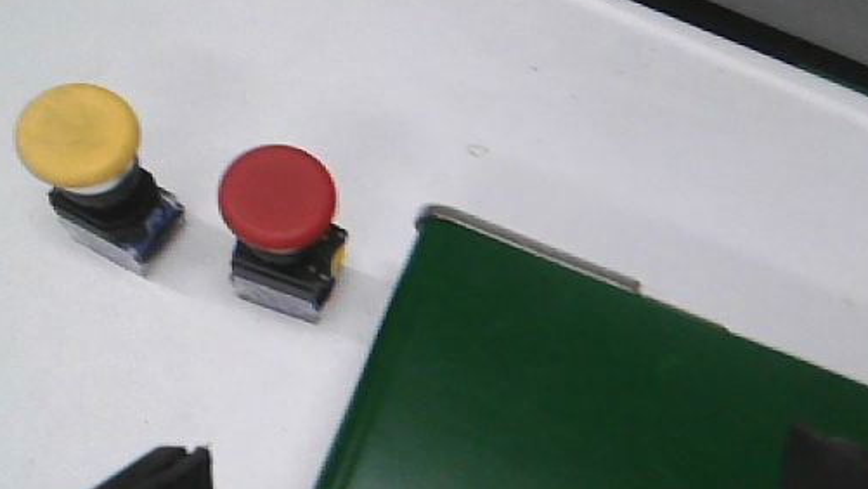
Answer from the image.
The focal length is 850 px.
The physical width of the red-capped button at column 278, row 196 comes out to 37 mm.
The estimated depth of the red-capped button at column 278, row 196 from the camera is 280 mm.
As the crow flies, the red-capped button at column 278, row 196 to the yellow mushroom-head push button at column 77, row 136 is 66 mm.
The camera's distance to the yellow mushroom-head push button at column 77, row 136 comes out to 275 mm.
